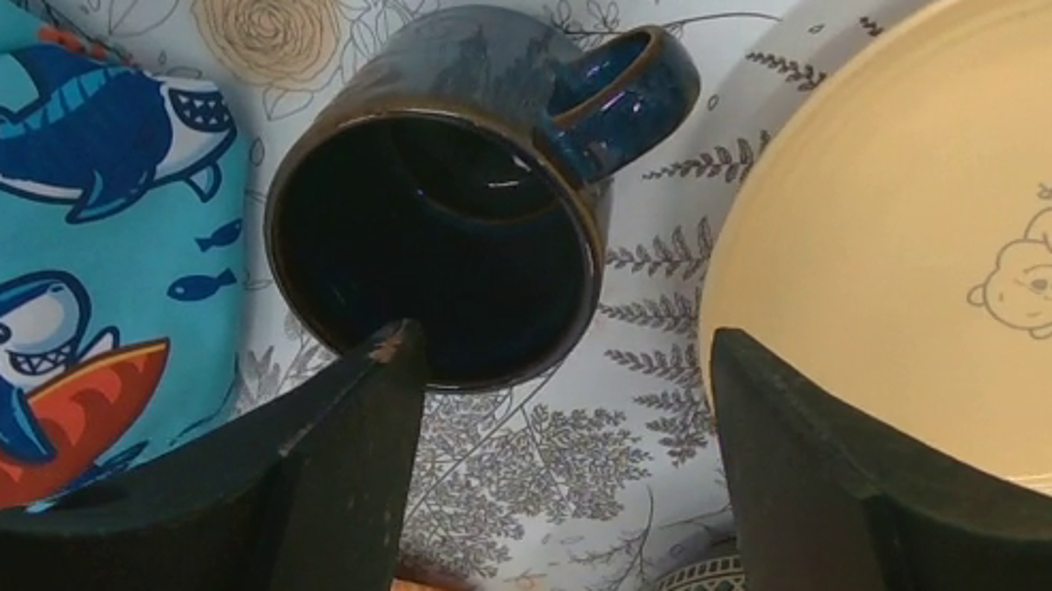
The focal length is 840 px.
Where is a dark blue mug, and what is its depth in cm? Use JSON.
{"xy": [442, 199], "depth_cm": 20.9}
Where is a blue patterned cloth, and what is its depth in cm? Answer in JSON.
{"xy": [75, 180], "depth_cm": 20.3}
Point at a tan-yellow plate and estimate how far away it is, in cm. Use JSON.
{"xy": [1006, 233], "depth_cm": 22.4}
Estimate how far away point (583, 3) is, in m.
0.21
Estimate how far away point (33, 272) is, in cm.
21.2
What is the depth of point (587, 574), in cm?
32.0
